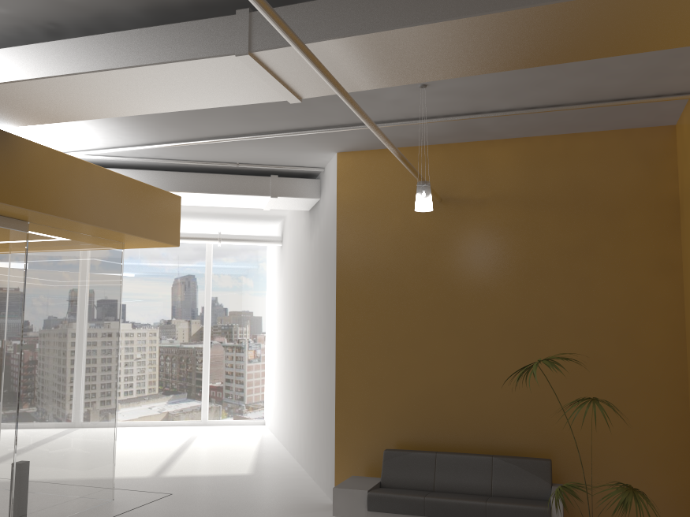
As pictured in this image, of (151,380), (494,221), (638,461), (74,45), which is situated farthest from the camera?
(151,380)

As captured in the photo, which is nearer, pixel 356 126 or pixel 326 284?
pixel 356 126

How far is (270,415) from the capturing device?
15.6 metres

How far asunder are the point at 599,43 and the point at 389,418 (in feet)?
17.3

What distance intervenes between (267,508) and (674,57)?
6510 millimetres

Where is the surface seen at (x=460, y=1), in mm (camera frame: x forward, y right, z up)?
(4390, 722, 1606)

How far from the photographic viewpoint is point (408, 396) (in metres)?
8.61

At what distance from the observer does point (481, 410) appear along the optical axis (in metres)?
8.33

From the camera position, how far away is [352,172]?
9.15 metres

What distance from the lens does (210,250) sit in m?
16.7

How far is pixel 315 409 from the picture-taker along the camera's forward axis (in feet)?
33.4

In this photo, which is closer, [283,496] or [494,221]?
[494,221]

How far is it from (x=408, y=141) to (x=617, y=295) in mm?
3044

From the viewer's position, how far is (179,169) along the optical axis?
1020 cm

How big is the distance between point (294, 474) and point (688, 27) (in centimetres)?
825

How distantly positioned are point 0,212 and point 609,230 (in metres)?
6.60

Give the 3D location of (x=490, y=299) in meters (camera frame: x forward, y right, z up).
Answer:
(8.44, 1.75, -0.50)

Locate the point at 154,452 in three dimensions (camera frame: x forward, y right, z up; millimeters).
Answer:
(12376, -3406, -3470)

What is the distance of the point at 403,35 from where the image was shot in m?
4.61

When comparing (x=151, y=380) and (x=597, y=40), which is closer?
(x=597, y=40)

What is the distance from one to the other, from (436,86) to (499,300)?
286cm

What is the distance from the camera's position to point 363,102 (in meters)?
7.27

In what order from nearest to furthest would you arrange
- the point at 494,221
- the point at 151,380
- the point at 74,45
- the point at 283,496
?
the point at 74,45
the point at 494,221
the point at 283,496
the point at 151,380
